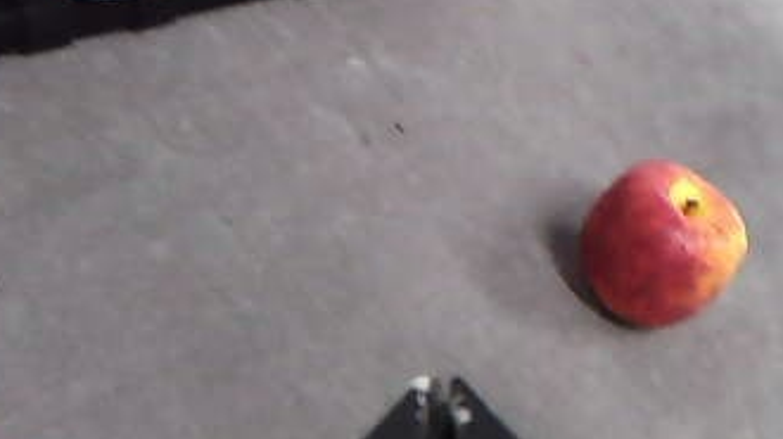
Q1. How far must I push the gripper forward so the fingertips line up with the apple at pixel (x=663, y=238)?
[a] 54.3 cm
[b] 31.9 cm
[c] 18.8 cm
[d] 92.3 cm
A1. b

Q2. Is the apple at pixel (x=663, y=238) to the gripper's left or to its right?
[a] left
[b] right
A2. b

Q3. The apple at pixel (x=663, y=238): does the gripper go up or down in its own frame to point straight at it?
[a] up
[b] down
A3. b

